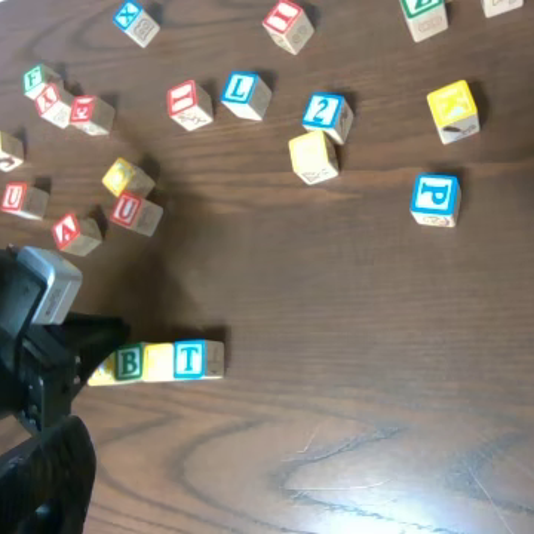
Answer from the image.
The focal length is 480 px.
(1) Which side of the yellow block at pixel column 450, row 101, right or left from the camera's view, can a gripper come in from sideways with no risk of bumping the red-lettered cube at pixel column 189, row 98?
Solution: right
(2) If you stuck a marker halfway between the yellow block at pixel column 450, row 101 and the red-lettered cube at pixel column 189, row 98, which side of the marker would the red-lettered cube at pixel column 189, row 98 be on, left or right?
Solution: left
